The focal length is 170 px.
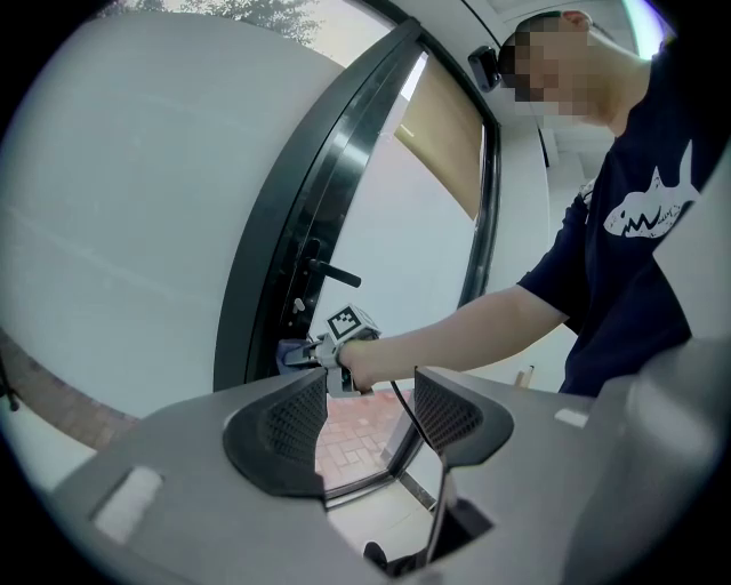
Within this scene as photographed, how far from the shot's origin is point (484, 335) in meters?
0.22

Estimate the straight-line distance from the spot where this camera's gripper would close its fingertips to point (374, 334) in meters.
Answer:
0.21

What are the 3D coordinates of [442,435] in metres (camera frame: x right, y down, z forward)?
(0.035, 0.069, 0.063)

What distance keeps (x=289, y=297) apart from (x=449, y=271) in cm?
62.2

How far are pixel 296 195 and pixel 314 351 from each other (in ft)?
0.98

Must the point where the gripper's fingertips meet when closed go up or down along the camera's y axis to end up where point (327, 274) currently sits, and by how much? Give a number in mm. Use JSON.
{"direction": "up", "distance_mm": 84}

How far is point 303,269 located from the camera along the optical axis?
34.1 centimetres

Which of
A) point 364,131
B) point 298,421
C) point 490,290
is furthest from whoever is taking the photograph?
point 490,290

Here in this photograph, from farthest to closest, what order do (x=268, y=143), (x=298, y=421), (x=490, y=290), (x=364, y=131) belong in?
1. (x=490, y=290)
2. (x=364, y=131)
3. (x=268, y=143)
4. (x=298, y=421)

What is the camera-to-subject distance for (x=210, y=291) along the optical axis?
9.78 inches

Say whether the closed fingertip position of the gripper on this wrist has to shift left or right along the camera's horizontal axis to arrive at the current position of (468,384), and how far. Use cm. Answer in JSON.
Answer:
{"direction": "right", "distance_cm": 3.2}

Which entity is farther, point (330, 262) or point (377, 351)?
point (330, 262)

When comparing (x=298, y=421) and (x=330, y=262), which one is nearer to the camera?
(x=298, y=421)

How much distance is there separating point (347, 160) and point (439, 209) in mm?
398

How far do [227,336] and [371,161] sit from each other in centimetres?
54.3

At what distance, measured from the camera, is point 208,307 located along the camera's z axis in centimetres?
24.9

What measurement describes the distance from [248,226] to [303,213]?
0.348 feet

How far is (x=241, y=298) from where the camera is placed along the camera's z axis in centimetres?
26.7

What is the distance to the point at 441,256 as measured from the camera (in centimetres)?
63.6

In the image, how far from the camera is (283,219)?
0.28 meters

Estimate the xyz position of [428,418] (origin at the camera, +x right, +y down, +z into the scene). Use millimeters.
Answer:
(32, 67, 75)

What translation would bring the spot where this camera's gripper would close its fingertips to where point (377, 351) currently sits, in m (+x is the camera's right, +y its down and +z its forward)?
(0.009, 0.048, 0.167)

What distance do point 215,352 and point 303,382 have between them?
0.33 metres

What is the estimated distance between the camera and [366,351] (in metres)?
0.28

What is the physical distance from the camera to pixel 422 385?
8.3 cm

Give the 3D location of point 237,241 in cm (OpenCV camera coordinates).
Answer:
(-23.0, -8.6, 25.7)

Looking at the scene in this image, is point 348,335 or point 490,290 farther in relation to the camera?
point 490,290
